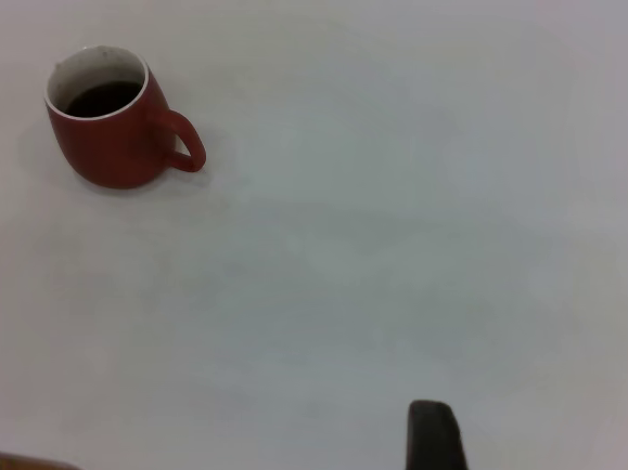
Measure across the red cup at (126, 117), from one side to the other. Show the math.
True size ≈ 9.4 cm
Opposite edges: (66, 158), (161, 94)
Apparent size = √((161 − 66)² + (158 − 94)²) = 115 px
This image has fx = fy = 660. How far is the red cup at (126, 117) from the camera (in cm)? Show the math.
Depth = focal length × true size / apparent size = 660 × 9.4 / 115 = 53.9 cm
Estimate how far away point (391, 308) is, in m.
0.51
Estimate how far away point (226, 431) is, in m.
0.47
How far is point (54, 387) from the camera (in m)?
0.48
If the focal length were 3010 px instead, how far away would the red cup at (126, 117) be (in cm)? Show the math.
Depth = focal length × true size / apparent size = 3010 × 9.4 / 115 = 246.0 cm
